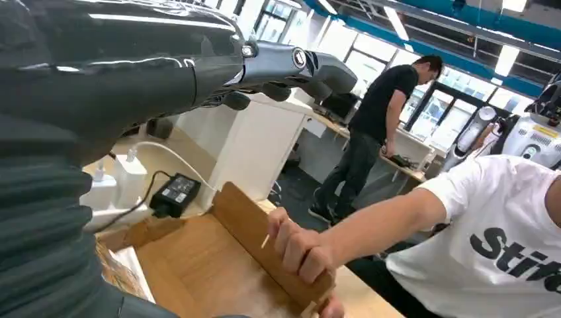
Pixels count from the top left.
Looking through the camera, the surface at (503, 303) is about 57.9 centimeters away.
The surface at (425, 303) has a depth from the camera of 67.3 centimeters.
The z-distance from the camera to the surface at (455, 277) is 62.9 centimeters.
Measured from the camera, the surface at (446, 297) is 64.4 centimeters away.
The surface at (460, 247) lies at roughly 62.0 centimeters from the camera.
